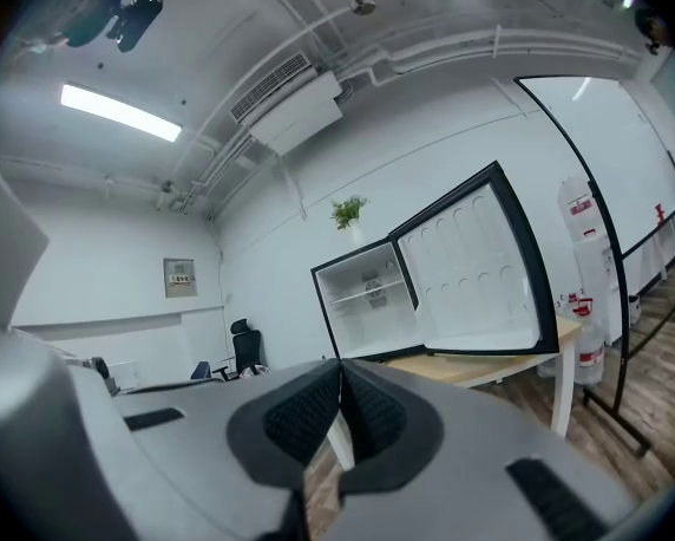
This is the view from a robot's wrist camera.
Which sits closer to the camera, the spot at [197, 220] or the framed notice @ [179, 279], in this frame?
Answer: The framed notice @ [179, 279].
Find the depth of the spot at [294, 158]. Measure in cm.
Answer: Around 215.8 centimetres.
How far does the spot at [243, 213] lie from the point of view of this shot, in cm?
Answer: Around 257.3 centimetres.
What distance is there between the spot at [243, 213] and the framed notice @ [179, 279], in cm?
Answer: Around 141.5 centimetres.
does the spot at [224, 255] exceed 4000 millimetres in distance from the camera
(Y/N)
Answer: N.
